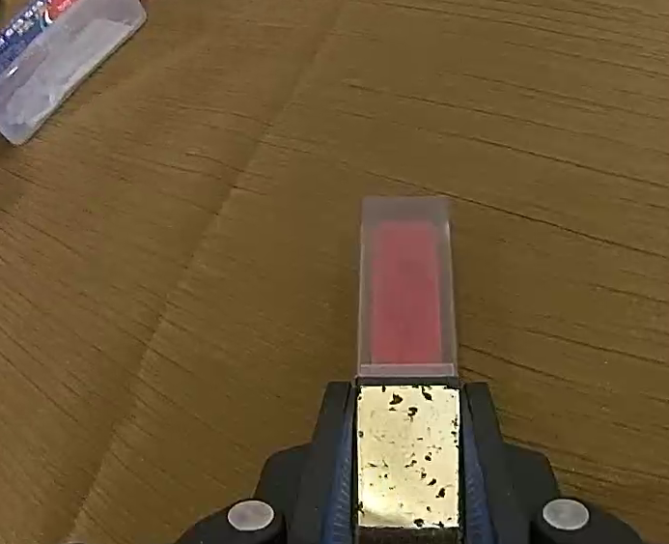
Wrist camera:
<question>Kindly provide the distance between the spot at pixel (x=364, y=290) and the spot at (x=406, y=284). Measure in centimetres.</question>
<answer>0.9 cm</answer>
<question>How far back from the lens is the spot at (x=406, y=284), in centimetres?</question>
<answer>11.8 cm</answer>
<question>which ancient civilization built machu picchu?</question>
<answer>machu picchu was built by the inca.</answer>
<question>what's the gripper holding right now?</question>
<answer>a small gold and black case with a clear end</answer>
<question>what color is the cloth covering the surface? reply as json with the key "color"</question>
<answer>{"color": "brown"}</answer>
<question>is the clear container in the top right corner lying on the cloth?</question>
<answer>the clear container is actually in the top left corner, not the top right.</answer>
